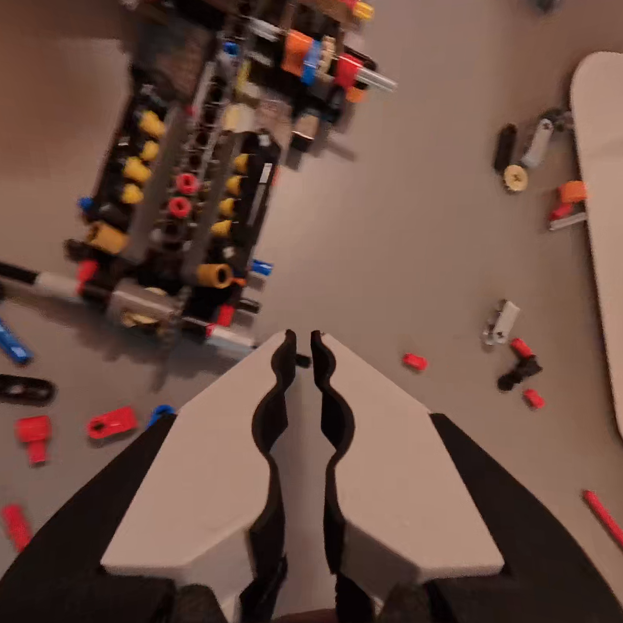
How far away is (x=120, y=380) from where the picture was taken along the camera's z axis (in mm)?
150

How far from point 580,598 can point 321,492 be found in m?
0.120

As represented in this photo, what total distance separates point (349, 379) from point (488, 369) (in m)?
0.123

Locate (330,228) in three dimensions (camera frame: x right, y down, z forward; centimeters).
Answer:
(0.8, -3.4, 18.8)

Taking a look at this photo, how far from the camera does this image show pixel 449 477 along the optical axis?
0.075 meters

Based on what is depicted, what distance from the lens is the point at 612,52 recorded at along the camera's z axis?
0.260 meters

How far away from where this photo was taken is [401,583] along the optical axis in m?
0.060

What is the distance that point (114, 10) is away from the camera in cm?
17.6

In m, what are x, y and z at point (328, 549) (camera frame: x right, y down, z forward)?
(0.004, 0.047, 0.074)

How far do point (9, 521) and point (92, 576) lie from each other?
0.333 feet

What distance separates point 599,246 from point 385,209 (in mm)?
125

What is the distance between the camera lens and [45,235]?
15.2 cm

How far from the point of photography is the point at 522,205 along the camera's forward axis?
8.80 inches

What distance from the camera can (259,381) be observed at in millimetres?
103

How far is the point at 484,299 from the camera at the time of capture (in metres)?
0.207

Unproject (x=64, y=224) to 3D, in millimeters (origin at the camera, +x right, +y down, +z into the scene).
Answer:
(-90, -30, 155)
